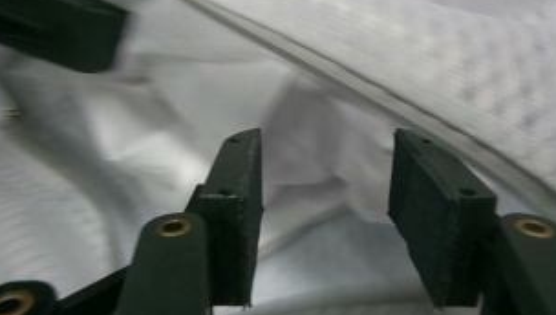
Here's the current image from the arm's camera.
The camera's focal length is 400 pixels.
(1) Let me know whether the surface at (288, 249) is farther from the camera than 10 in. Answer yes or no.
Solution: no
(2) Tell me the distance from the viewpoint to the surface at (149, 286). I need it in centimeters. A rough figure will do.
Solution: The depth is 5 cm.
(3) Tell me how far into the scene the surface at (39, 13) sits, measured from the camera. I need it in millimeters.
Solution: I'd estimate 109 mm.
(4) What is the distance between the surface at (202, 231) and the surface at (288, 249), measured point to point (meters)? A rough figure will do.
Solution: Best guess: 0.09 m.
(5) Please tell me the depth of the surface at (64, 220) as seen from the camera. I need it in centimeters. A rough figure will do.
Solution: I'd say 17 cm.
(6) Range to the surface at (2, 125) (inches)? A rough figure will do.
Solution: 8 in or so.
